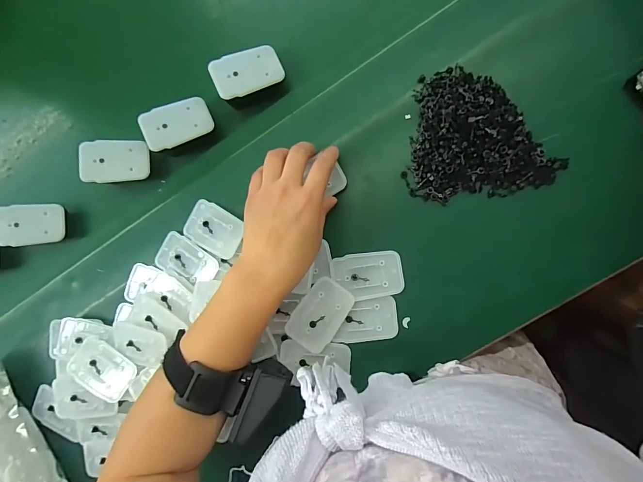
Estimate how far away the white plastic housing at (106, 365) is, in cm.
39.3
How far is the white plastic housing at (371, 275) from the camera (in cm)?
36.3
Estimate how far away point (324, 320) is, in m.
0.357
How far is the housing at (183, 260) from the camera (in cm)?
38.7
